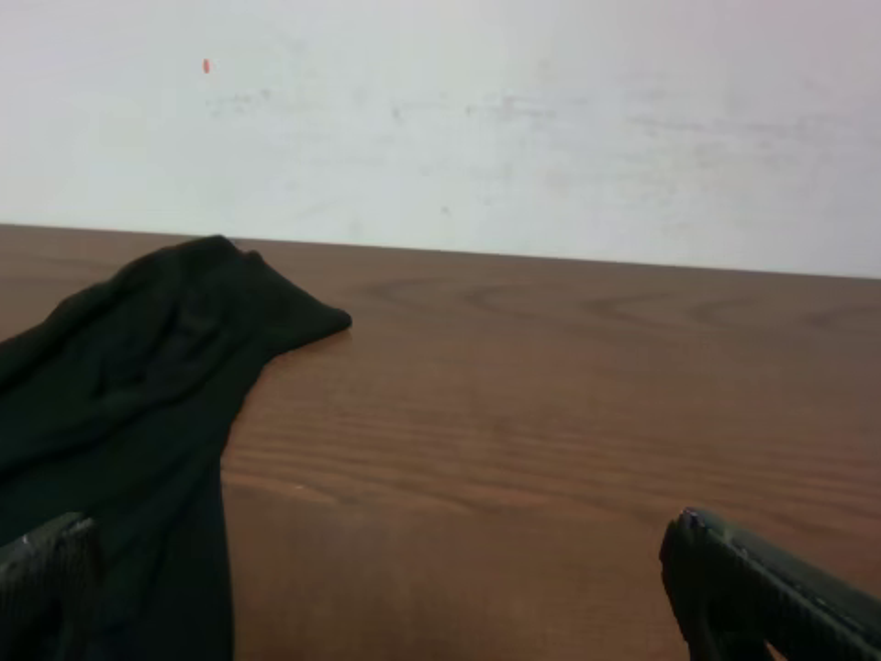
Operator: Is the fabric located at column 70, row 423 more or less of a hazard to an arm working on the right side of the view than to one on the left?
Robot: less
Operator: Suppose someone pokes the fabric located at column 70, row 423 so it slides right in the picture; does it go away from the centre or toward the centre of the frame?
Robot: toward the centre
